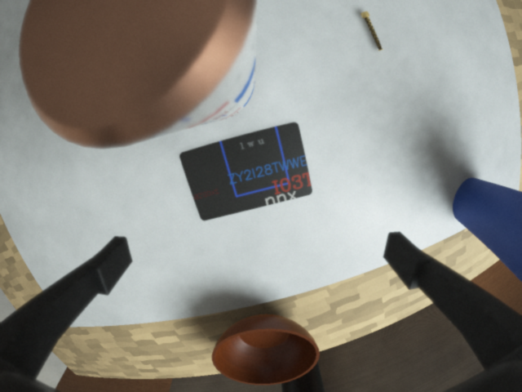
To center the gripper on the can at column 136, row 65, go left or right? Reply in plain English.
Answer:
The side of the gripper that the can at column 136, row 65 is on is the left.
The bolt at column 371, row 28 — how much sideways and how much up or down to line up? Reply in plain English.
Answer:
Pointing the fingers straight at the bolt at column 371, row 28 calls for a shift of 8.2 centimetres right and 11.9 centimetres up.
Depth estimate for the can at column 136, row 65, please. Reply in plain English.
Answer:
In this image, the depth of the can at column 136, row 65 is roughly 3.1 centimetres.
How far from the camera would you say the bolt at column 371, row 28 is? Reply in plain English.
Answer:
The depth of the bolt at column 371, row 28 is 13.7 centimetres.
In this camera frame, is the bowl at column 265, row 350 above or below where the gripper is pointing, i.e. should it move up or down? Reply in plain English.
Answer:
To point straight at the bowl at column 265, row 350, the robot's hand shifts in its camera picture down.
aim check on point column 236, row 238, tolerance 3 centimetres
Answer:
no
